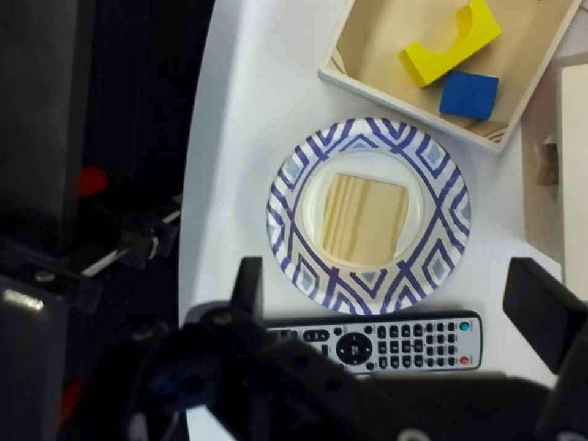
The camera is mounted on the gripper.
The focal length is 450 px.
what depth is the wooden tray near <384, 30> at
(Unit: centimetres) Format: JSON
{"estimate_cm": 33.1}
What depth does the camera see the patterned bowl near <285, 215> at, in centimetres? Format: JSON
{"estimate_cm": 34.6}
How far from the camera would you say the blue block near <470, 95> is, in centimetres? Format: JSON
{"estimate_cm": 32.1}
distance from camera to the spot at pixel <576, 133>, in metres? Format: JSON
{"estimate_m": 0.229}
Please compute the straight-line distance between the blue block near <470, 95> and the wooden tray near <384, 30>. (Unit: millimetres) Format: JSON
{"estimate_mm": 79}
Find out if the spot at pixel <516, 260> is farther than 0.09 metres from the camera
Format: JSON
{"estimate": true}
